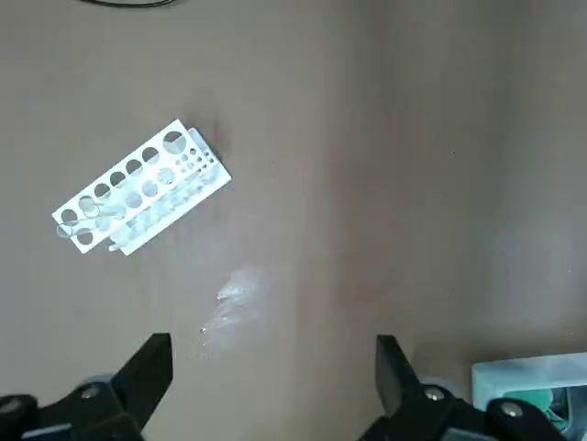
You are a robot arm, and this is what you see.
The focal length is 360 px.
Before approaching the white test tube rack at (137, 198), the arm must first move 214 millimeters to the left and 45 millimeters up.
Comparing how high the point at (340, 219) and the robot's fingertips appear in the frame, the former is higher.
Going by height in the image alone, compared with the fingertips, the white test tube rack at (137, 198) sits higher.
